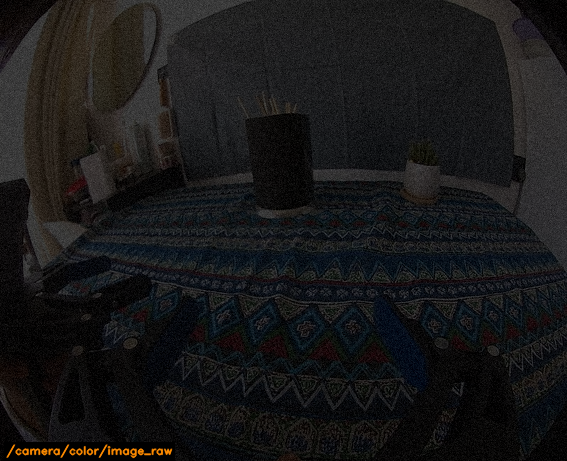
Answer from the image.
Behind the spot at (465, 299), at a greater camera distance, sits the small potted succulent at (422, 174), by 18.4 centimetres.
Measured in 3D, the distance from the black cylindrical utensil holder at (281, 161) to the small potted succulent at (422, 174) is 26.3 centimetres.
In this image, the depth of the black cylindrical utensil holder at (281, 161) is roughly 32.2 centimetres.
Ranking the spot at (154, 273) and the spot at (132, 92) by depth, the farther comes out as the spot at (132, 92).
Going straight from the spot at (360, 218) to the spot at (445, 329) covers 22.2 centimetres.
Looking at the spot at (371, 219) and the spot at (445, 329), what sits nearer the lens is the spot at (445, 329).
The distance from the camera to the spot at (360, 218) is 32.6 centimetres.
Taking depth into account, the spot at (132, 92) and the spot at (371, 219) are 102.5 centimetres apart.
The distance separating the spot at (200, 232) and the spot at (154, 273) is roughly 11.3 centimetres.
